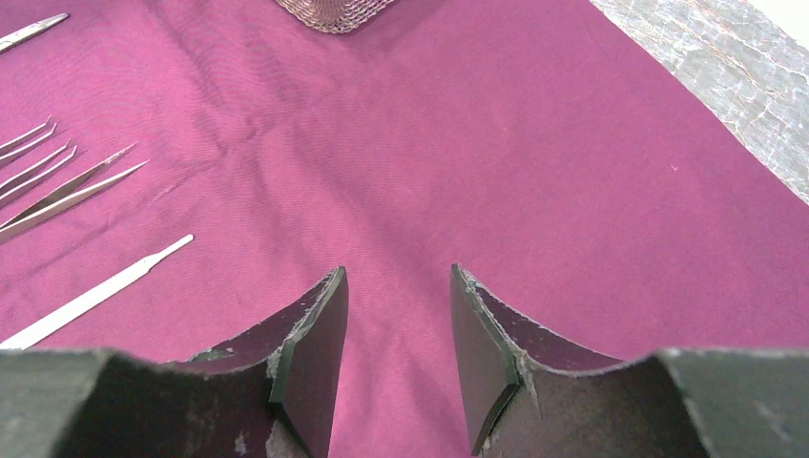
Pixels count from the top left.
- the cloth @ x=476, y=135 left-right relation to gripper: right
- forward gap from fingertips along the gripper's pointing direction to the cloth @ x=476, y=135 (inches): 6.5
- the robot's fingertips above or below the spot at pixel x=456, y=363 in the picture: above
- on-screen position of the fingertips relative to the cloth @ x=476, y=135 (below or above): below
